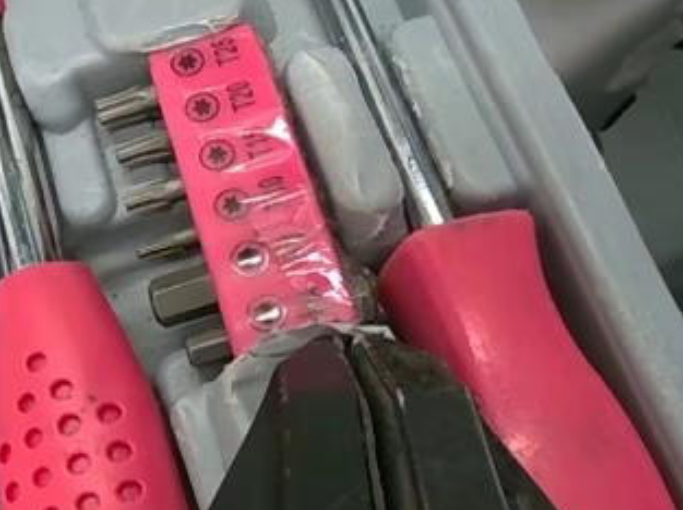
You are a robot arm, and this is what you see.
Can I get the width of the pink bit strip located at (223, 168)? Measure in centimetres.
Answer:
Approximately 1.5 centimetres.
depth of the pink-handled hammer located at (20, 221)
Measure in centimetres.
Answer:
Approximately 11.2 centimetres.
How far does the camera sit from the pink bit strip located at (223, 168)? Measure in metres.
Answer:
Approximately 0.111 metres.
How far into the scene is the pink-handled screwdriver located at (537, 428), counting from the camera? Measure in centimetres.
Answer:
Approximately 9.1 centimetres.
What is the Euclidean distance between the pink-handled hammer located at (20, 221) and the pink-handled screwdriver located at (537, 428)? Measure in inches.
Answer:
Approximately 2.7 inches.
